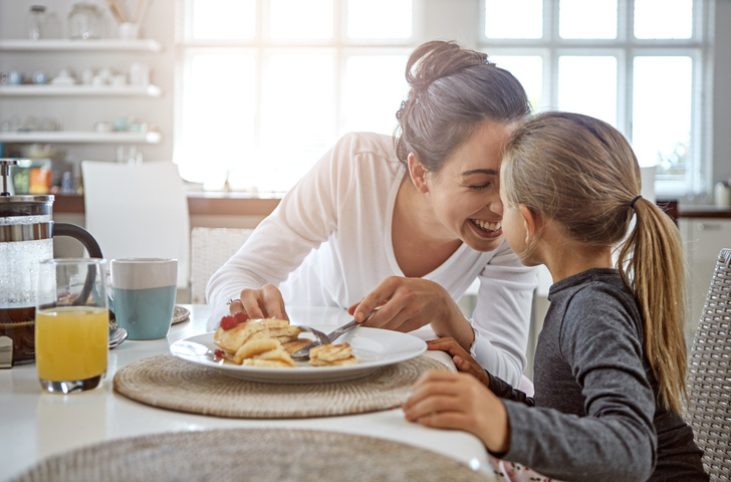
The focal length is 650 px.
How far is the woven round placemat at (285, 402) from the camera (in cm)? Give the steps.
Opposite edges: (113, 385), (411, 387)
Physical size ~ 29.9 cm
Size in pixels = sqrt((411 - 113)**2 + (387 - 385)**2) = 298 px
Depth = focal length * physical size / size in pixels = 650 * 29.9 / 298 = 65.2 cm
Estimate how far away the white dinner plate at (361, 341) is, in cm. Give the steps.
Opposite edges: (174, 355), (426, 347)
Physical size ~ 29.7 cm
Size in pixels = sqrt((426 - 174)**2 + (355 - 347)**2) = 252 px
Depth = focal length * physical size / size in pixels = 650 * 29.7 / 252 = 76.6 cm
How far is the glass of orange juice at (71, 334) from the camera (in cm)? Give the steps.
Opposite edges: (71, 258), (71, 392)
Physical size ~ 13.8 cm
Size in pixels = 392 - 258 = 134 px
Depth = focal length * physical size / size in pixels = 650 * 13.8 / 134 = 66.9 cm
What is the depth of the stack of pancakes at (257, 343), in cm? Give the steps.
Opposite edges: (216, 329), (298, 335)
Physical size ~ 10.0 cm
Size in pixels = sqrt((298 - 216)**2 + (335 - 329)**2) = 82 px
Depth = focal length * physical size / size in pixels = 650 * 10.0 / 82 = 79.3 cm
